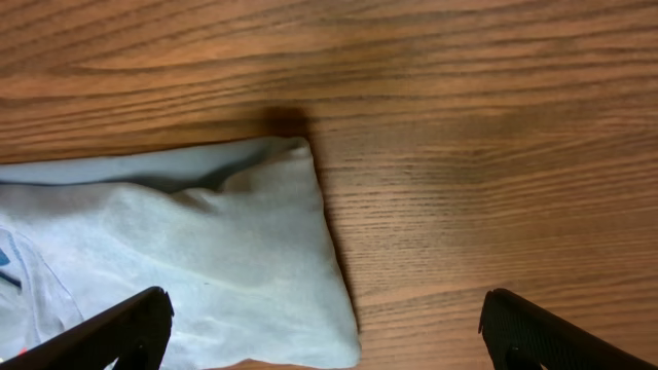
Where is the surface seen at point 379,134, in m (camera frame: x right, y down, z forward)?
(0.028, -0.025, 0.171)

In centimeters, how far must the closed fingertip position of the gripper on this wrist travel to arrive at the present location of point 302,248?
7.5

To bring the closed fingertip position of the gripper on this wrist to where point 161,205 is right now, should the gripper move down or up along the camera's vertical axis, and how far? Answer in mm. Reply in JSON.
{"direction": "up", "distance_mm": 25}

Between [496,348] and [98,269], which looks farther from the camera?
[98,269]

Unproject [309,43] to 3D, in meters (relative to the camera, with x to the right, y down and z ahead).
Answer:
(-0.007, -0.065, 0.155)

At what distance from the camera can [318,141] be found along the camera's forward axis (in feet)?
0.577

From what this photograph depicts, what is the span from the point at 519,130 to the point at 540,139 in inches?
0.47

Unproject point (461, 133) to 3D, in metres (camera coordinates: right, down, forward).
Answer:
(0.068, -0.026, 0.167)

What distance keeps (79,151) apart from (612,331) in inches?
13.87

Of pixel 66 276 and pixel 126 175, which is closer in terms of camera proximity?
pixel 126 175

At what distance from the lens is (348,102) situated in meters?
0.165

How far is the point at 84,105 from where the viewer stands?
0.585 ft

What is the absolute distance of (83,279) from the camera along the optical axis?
21.4 cm

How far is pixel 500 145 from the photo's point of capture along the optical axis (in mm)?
168

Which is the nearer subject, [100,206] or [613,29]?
[613,29]

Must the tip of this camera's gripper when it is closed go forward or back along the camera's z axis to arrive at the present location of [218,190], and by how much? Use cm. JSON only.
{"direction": "forward", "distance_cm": 6.1}

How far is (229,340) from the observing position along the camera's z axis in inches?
8.77

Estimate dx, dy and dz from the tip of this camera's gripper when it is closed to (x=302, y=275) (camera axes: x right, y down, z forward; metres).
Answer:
(-0.012, 0.014, 0.082)

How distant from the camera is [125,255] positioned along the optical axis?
0.183 m

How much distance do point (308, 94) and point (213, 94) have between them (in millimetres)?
49

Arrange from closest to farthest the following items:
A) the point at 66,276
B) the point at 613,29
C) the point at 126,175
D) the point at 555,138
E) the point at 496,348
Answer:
the point at 496,348
the point at 613,29
the point at 555,138
the point at 126,175
the point at 66,276

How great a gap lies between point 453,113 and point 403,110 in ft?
0.081

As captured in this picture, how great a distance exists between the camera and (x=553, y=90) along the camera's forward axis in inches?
6.09

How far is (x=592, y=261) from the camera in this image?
19.5 cm

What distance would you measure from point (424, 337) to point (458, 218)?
0.100 metres

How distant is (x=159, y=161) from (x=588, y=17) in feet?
0.711

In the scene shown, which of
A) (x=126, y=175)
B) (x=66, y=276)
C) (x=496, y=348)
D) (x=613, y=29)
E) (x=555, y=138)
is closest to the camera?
(x=496, y=348)
